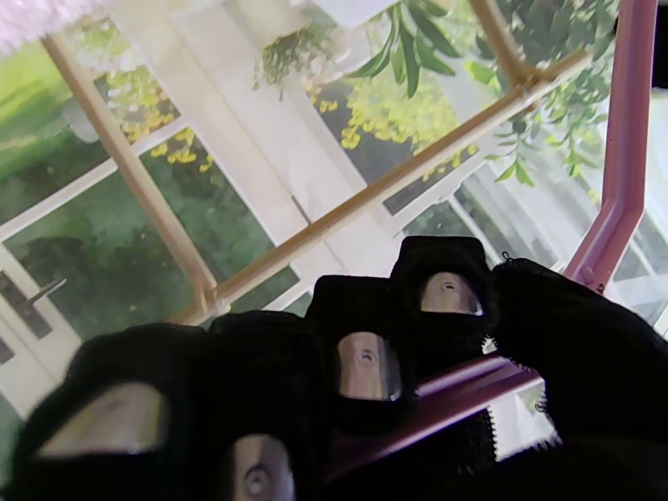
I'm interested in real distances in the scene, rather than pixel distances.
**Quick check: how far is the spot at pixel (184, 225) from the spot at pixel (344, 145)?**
approximately 215 mm

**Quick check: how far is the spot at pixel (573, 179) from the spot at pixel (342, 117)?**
approximately 373 mm

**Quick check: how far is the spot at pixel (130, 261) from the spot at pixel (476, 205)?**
approximately 432 mm

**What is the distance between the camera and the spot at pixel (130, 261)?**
approximately 402 mm

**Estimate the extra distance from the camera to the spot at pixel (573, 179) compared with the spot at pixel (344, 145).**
approximately 87 mm

